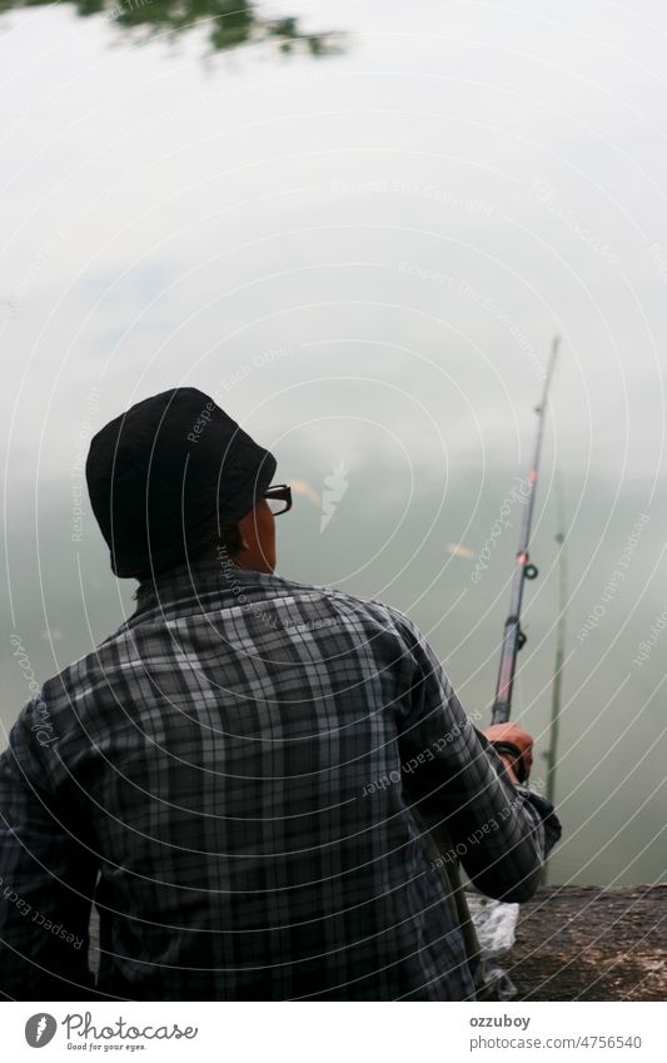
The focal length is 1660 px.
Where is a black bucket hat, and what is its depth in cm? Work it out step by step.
Pixel: (170, 478)
Edge pixels: (108, 544), (233, 421)
Size in pixels = √((233 - 108)² + (544 - 421)²) = 175 px
Actual size ≈ 24.1 cm
Depth = focal length × actual size / size in pixels = 1660 × 24.1 / 175 = 228.6 cm
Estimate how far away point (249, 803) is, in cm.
211.7
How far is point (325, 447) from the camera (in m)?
2.790
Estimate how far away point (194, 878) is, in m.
2.120
